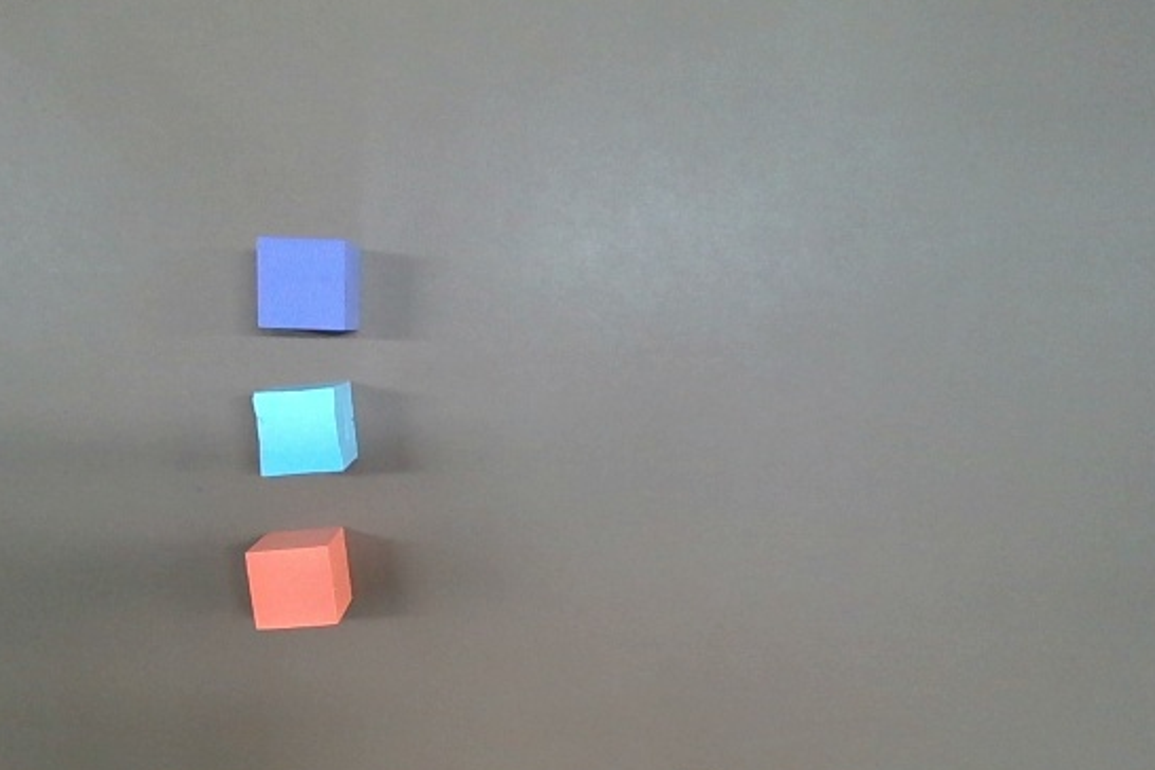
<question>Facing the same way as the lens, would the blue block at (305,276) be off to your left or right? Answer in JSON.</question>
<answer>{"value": "left"}</answer>
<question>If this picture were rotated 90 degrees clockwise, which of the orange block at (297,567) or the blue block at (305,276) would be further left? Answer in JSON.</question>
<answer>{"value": "the orange block"}</answer>
